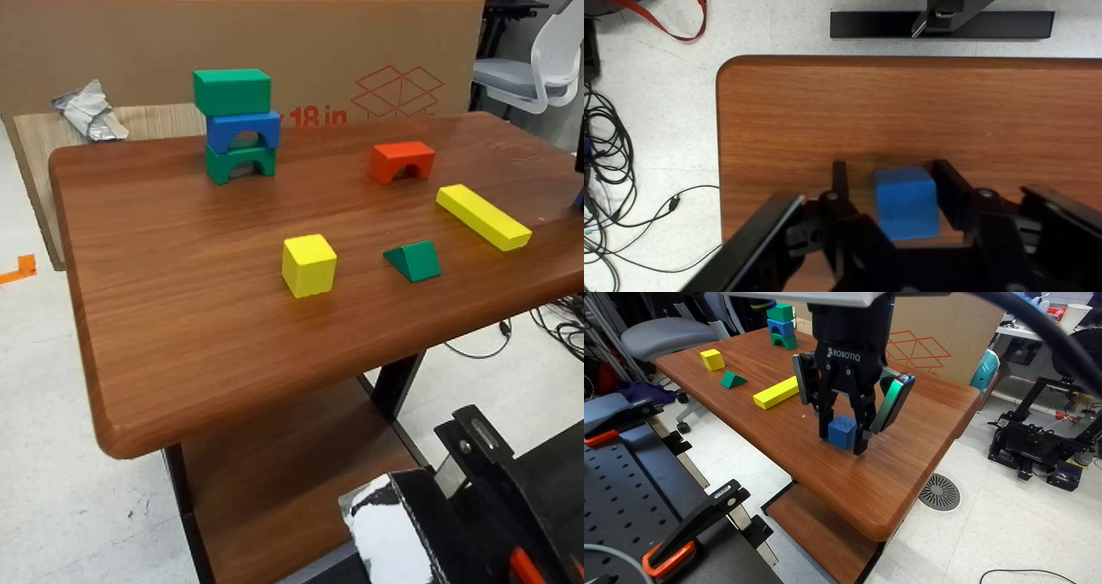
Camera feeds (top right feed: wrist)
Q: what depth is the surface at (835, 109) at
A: 17.8 centimetres.
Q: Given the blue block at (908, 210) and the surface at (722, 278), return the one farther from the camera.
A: The blue block at (908, 210).
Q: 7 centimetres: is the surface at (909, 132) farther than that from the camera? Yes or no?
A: Yes.
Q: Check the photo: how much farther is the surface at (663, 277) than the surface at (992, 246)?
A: 97.7 centimetres.
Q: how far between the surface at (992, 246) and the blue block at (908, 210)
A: 6.8 centimetres.
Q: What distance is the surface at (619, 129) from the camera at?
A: 99.0 centimetres.
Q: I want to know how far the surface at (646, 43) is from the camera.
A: 94.2 centimetres.
